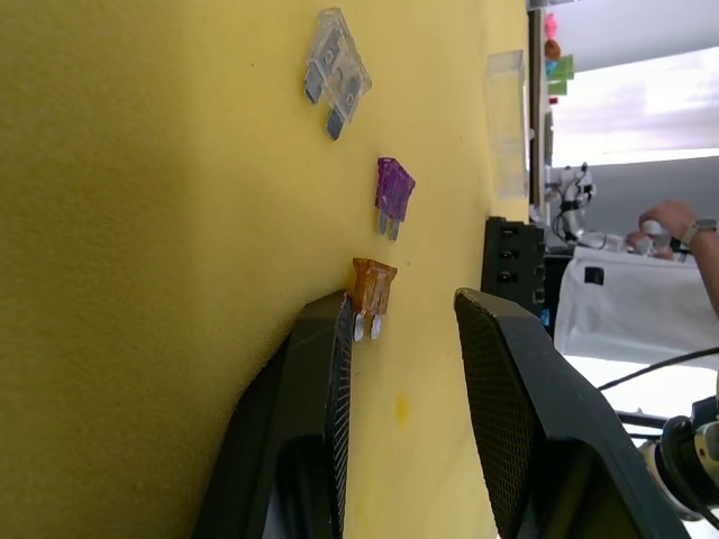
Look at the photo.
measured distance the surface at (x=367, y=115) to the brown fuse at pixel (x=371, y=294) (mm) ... 47
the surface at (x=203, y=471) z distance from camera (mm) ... 65
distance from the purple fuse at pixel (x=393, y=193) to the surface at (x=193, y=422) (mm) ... 79
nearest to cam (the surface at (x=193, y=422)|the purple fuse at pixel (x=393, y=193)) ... surface at (x=193, y=422)
